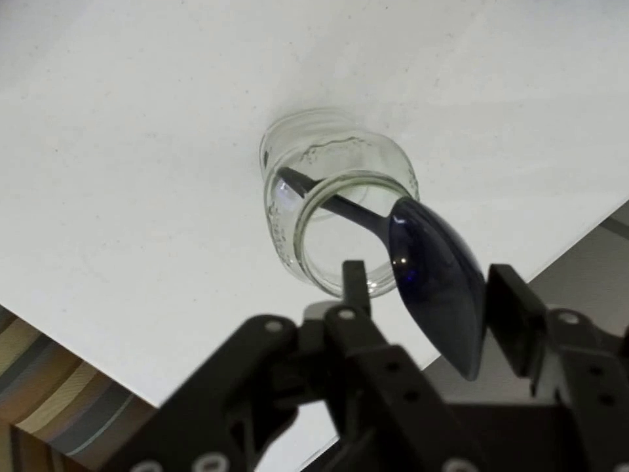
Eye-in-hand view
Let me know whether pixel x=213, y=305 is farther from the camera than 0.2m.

Yes.

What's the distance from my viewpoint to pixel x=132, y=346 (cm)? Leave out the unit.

41.0

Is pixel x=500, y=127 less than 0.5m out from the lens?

Yes.

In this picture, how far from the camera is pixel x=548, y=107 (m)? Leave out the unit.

0.379

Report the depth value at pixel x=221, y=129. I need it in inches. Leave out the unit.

14.0

